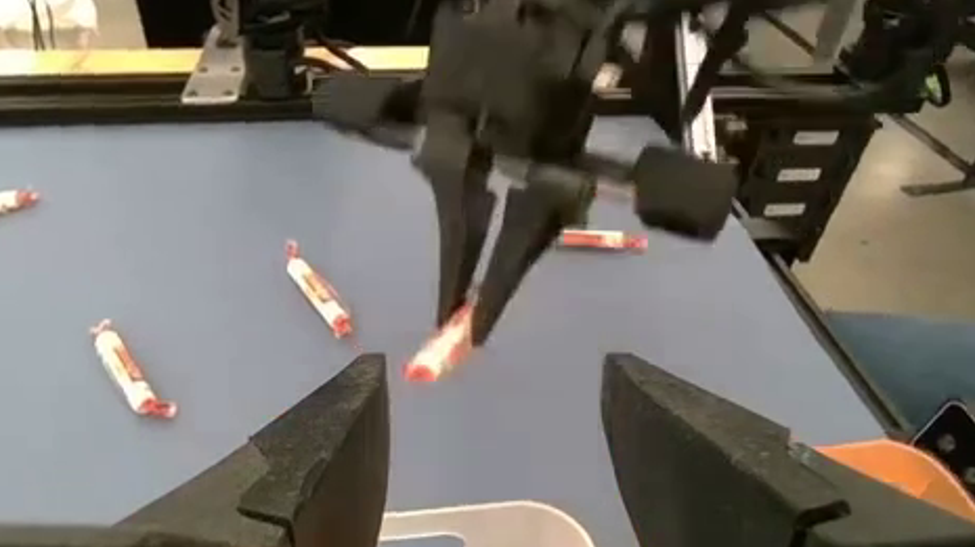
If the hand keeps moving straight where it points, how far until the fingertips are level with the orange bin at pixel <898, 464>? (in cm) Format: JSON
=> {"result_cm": 13.9}
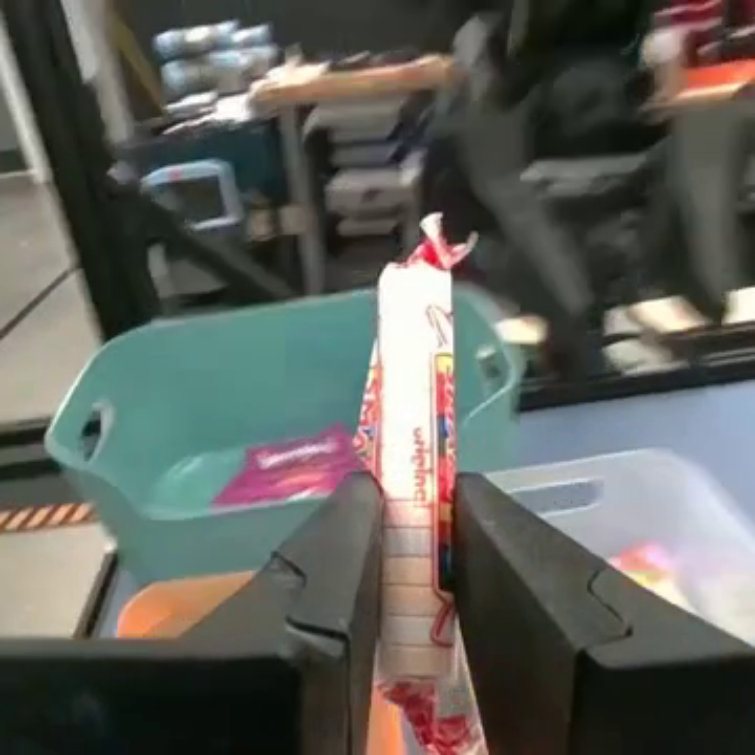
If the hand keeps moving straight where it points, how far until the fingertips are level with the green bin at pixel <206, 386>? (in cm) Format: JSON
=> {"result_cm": 39.2}
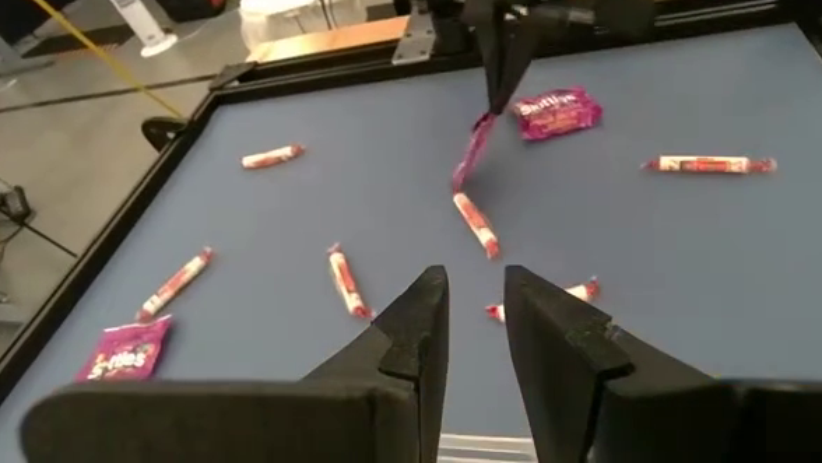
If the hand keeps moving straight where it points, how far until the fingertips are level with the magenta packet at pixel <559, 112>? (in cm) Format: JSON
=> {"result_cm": 36.3}
